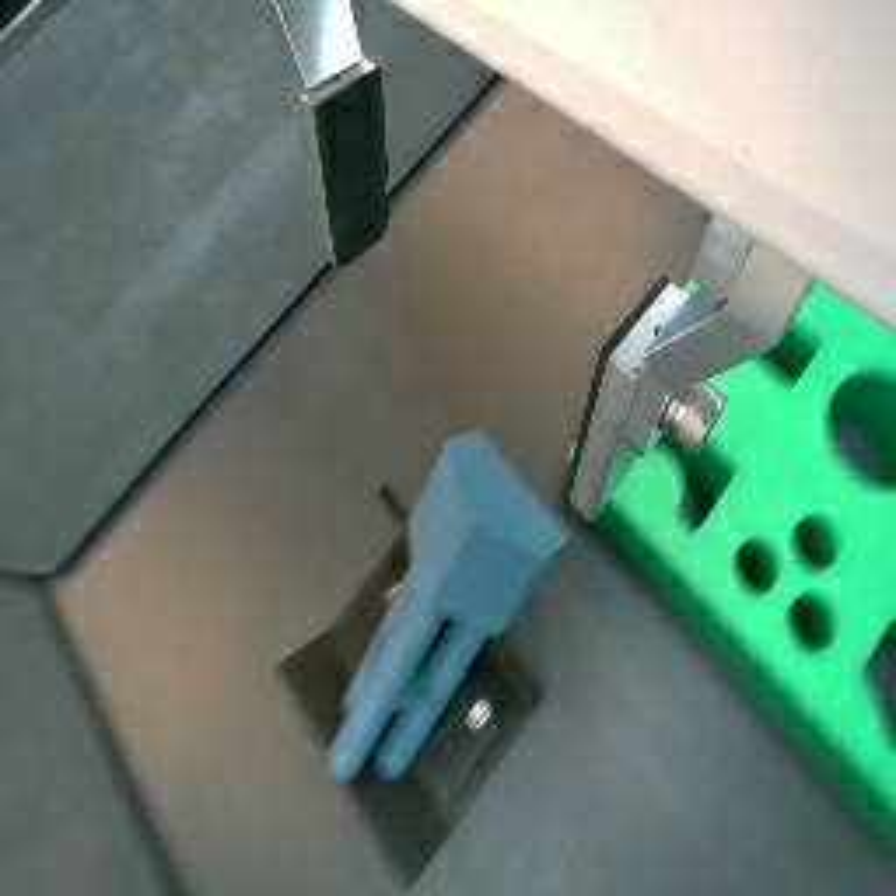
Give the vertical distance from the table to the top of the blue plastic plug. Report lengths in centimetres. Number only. 13.4
